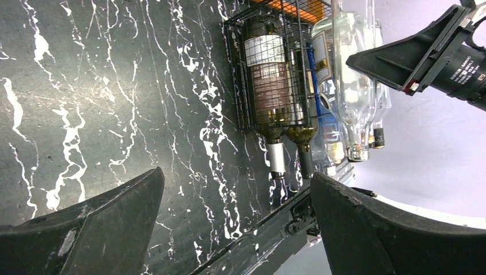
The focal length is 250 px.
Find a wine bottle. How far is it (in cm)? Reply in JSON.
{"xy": [262, 28], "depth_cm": 42.0}
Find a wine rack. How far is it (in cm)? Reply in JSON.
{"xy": [287, 102], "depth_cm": 43.5}
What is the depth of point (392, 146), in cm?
74.8
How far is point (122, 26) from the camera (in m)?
0.319
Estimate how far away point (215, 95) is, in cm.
42.6
